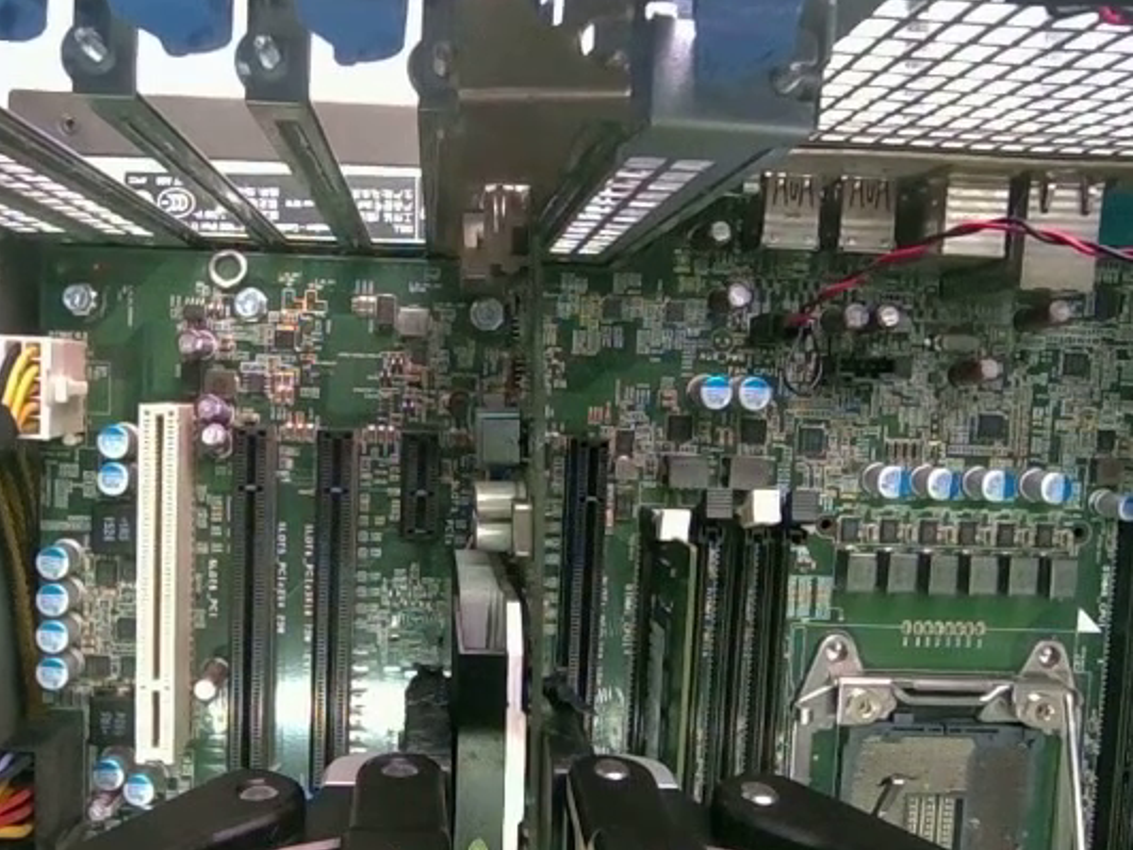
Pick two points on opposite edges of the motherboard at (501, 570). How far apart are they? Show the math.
Real size ≈ 27.2 cm
Edges: (42, 593), (1117, 540)
Size in the image = √((1117 − 42)² + (593 − 540)²) = 1076 px
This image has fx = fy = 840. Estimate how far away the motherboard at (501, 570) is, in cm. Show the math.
Distance = focal length × real size ÷ size in the image = 840 × 27.2 ÷ 1076 = 21.2 cm
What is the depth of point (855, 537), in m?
0.212
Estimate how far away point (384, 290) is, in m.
0.207
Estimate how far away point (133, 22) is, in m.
0.089
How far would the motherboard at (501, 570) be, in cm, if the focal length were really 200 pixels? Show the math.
Distance = focal length × real size ÷ size in the image = 200 × 27.2 ÷ 1076 = 5.1 cm
